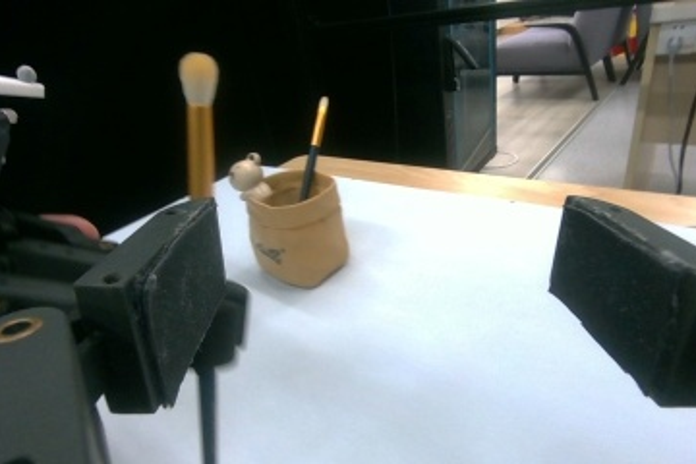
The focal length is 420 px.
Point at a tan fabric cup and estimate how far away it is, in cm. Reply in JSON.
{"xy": [294, 232], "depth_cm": 32.0}
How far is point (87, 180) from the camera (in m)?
0.781
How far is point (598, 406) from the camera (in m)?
0.215
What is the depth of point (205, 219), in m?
0.092
